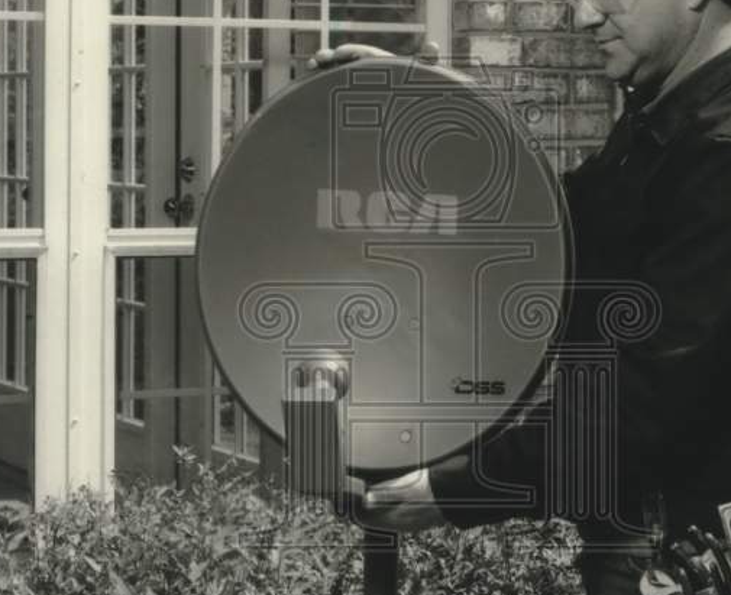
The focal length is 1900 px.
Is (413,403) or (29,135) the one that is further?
(29,135)

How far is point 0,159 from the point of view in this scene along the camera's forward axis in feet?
17.1

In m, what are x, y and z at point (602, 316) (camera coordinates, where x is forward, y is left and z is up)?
(2.89, -0.36, -0.03)

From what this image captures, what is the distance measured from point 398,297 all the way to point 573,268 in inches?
9.4

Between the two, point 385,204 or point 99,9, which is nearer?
point 385,204

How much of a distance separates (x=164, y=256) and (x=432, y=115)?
110 inches

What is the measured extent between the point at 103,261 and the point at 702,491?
2748 millimetres

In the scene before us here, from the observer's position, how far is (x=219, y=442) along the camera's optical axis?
5.48m

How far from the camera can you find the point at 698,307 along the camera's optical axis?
2473 millimetres

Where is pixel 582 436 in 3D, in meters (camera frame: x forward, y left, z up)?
(2.79, -0.32, -0.20)

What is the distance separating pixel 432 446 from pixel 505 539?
2.10 m

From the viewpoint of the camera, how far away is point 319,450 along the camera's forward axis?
7.72ft

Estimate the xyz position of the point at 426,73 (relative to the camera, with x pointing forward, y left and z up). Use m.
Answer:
(2.37, -0.08, 0.28)

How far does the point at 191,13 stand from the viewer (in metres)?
5.36

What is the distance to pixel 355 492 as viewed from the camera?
94.3 inches

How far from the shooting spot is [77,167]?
503 cm

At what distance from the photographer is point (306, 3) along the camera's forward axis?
208 inches

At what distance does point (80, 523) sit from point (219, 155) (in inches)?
44.3

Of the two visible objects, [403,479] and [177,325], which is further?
[177,325]

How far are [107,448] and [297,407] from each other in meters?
2.82

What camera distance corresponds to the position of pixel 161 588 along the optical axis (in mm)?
4288
